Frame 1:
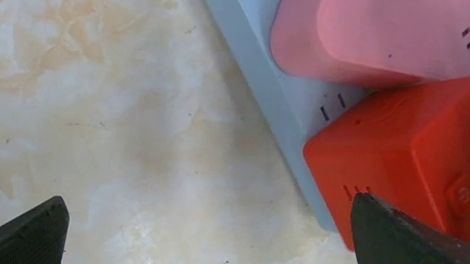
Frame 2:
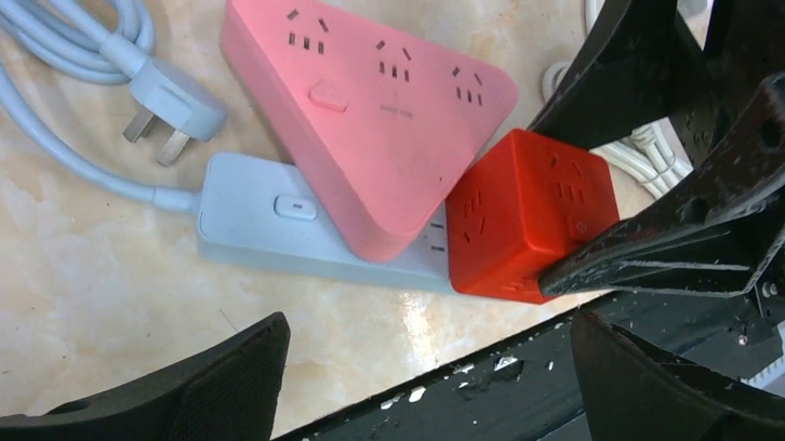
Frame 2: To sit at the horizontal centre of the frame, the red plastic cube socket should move left.
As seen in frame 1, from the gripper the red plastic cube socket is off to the right.
